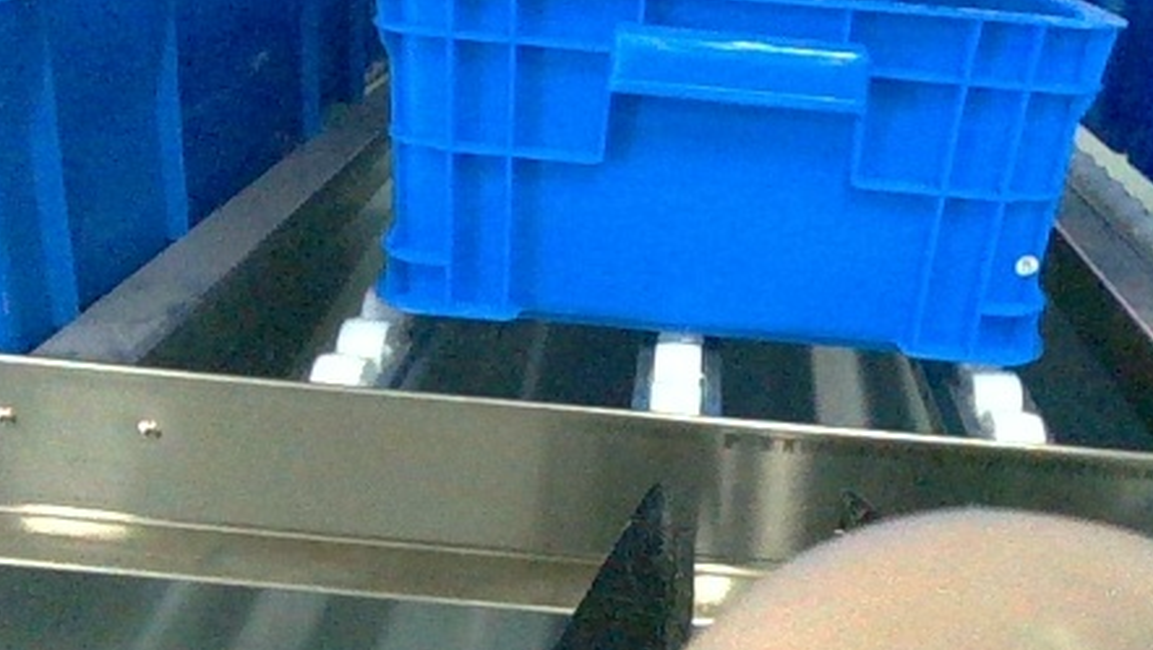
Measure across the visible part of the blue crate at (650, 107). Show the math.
Physical span: about 29.1 cm
Endpoints: (391, 84), (1069, 145)
Span in pixels = sqrt((1069 - 391)^2 + (145 - 84)^2) = 681 px
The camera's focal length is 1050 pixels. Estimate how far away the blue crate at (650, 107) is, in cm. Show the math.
Distance = focal length * physical span / span in pixels = 1050 * 29.1 / 681 = 44.9 cm
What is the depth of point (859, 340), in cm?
49.3
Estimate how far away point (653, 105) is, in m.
0.448
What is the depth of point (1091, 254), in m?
0.571
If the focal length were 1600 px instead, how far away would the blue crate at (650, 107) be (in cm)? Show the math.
Distance = focal length * physical span / span in pixels = 1600 * 29.1 / 681 = 68.4 cm
